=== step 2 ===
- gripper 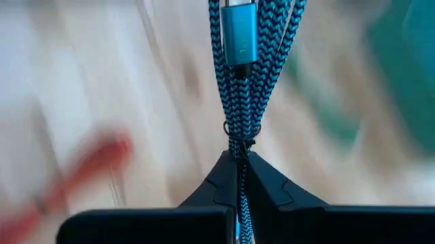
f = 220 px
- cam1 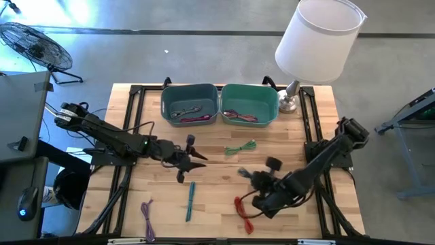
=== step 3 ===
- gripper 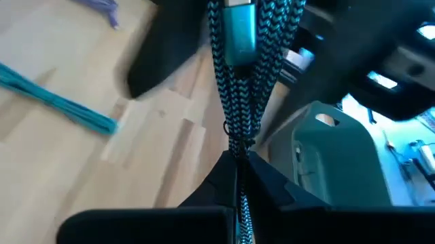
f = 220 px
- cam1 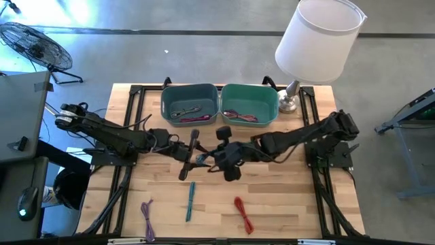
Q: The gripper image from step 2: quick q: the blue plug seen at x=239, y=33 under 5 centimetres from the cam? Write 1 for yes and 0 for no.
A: 0
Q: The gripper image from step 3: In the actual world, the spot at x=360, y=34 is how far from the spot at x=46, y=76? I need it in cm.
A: Roughly 35.8 centimetres.
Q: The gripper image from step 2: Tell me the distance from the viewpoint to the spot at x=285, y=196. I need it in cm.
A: Depth: 6.3 centimetres.
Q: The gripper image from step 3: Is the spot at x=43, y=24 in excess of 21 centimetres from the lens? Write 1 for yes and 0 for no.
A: 1
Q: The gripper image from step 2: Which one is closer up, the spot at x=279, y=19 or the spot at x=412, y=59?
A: The nearer one is the spot at x=279, y=19.
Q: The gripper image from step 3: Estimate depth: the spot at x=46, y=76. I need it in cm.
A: That's 29.2 centimetres.
